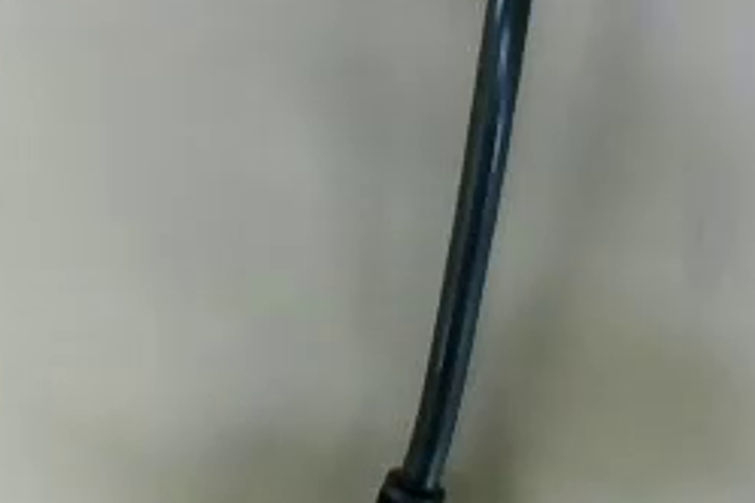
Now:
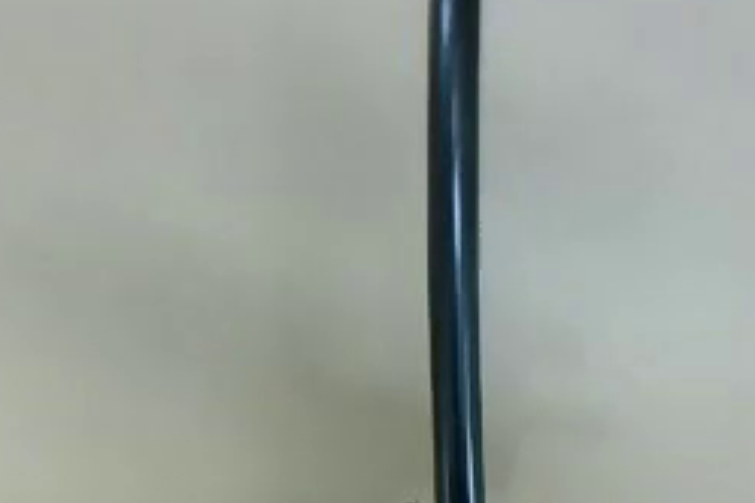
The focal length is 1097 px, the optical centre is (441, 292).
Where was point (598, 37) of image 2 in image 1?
out of view
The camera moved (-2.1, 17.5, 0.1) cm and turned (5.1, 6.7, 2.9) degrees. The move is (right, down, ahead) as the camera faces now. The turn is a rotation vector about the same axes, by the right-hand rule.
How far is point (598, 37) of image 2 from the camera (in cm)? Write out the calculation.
Same point in image 1: out of view, so can't triangulate
Depth ≈ 20.3 cm
